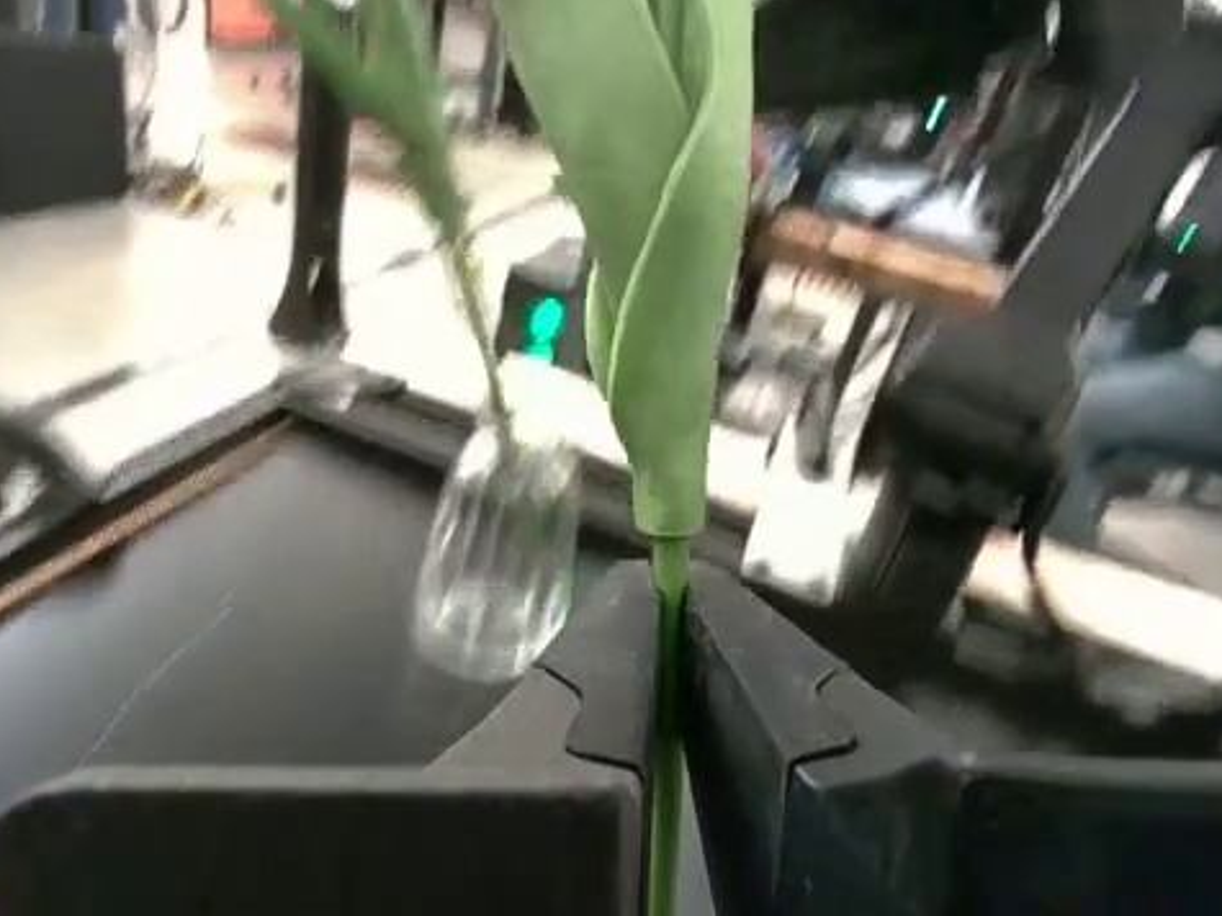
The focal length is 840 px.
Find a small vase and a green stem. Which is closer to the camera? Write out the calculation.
Small vase: pixel (497, 564), depth ≈ 35.3 cm
Green stem: pixel (670, 551), depth ≈ 9.9 cm
Depths: 9.9 < 35.3
Closer: green stem
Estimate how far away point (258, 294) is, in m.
2.733
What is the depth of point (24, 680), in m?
0.305
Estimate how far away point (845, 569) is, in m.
0.435
